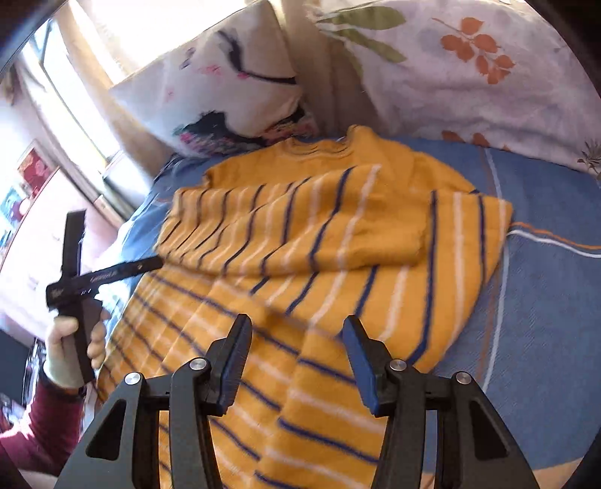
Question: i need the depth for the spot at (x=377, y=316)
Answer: Looks like 4.9 inches.

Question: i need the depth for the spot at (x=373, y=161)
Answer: Looks like 8.1 inches.

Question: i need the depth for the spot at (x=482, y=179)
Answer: Looks like 6.7 inches.

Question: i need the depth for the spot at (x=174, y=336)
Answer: Looks like 8.0 inches.

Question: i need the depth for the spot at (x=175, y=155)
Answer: Looks like 21.8 inches.

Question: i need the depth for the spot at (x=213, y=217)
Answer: Looks like 10.5 inches.

